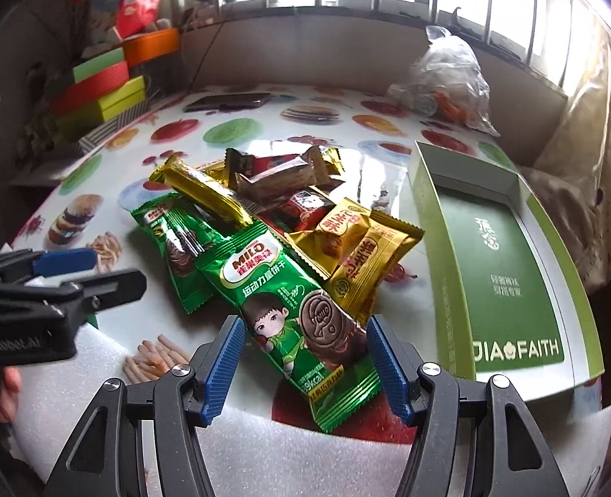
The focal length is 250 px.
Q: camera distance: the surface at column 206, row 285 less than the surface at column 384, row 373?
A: No
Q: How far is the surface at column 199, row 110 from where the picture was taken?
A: 402 mm
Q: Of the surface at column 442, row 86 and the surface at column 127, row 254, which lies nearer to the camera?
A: The surface at column 127, row 254
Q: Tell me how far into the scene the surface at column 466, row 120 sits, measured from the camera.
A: 378 mm
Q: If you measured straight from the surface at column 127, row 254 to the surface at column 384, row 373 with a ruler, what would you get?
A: 204 mm
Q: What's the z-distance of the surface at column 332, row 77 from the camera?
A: 516 mm
